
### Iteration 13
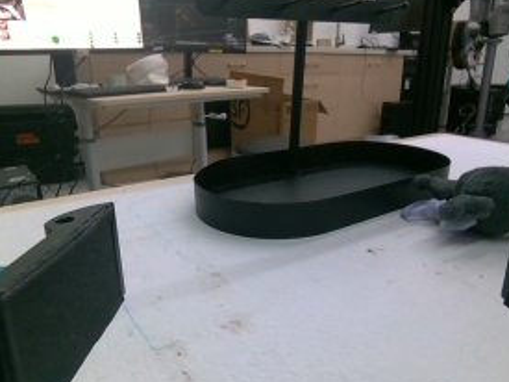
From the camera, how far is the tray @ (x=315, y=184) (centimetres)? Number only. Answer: 44.6
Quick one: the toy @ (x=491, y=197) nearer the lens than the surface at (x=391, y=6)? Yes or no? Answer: Yes

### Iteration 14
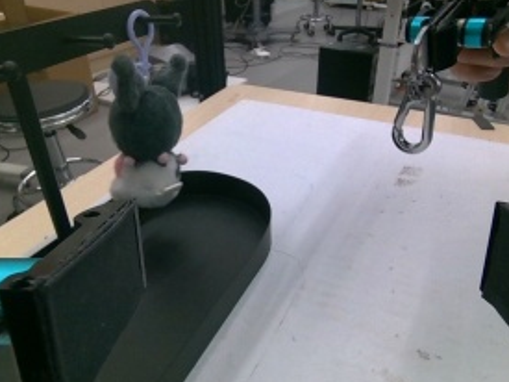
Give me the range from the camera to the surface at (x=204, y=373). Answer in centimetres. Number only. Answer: 26.4
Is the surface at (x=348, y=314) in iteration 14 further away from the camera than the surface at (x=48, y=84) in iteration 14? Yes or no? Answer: No

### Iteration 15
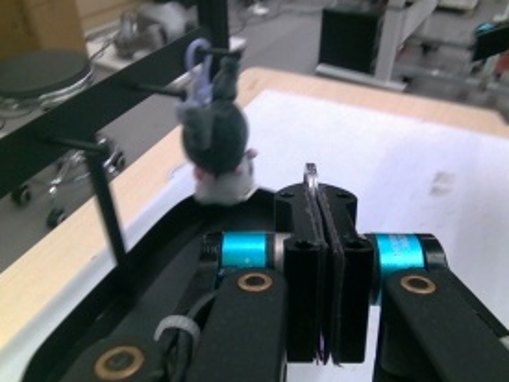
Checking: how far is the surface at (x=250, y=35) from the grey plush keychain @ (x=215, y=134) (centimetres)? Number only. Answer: 258.2
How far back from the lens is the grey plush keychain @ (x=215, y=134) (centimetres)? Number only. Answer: 32.6
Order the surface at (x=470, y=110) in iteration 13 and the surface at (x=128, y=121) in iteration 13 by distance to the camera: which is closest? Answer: surface at (x=128, y=121) in iteration 13
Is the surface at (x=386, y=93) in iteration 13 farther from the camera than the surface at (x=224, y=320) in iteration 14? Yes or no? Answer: Yes

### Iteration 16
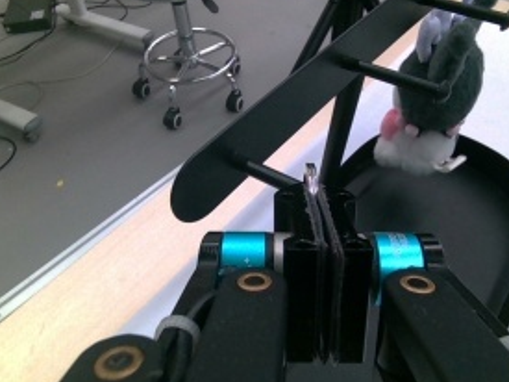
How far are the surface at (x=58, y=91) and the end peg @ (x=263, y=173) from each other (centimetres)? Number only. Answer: 163.3
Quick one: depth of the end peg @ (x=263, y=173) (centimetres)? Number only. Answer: 12.3
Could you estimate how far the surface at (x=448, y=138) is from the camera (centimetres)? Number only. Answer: 27.9
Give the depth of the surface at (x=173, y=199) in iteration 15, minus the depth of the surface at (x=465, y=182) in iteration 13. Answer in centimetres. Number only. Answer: 14.0
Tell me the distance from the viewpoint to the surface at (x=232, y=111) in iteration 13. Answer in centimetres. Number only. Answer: 264.0

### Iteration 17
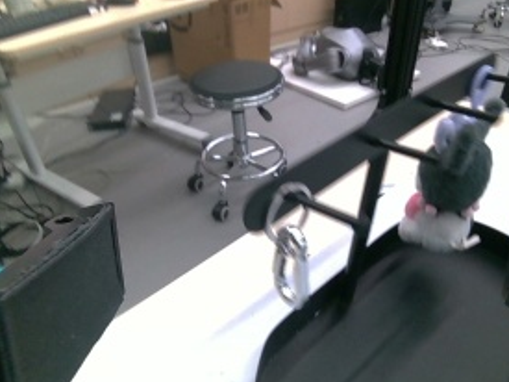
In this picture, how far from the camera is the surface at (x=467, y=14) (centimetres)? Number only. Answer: 340.7
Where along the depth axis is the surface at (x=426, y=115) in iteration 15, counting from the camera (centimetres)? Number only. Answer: 62.1
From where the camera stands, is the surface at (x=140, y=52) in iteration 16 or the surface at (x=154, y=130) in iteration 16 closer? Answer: surface at (x=154, y=130) in iteration 16
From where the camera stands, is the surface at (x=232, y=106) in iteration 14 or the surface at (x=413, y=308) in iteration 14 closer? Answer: surface at (x=413, y=308) in iteration 14
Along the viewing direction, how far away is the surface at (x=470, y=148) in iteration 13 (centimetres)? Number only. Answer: 61.2
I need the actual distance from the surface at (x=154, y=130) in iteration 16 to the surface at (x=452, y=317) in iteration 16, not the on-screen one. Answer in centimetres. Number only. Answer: 139.0
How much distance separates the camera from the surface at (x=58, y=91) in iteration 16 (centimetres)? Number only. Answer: 153.6
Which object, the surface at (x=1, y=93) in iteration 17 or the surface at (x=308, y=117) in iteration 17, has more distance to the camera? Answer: surface at (x=308, y=117) in iteration 17
